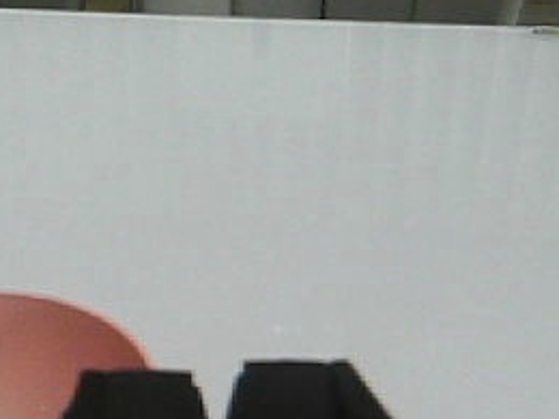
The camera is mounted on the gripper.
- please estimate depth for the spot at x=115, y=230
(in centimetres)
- 55.7 cm
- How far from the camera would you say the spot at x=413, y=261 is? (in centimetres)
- 54.5 cm
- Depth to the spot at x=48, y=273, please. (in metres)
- 0.514 m
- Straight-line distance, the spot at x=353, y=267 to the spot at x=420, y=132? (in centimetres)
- 18.7 cm
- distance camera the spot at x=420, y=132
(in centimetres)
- 69.6 cm
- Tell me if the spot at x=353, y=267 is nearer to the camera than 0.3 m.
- no
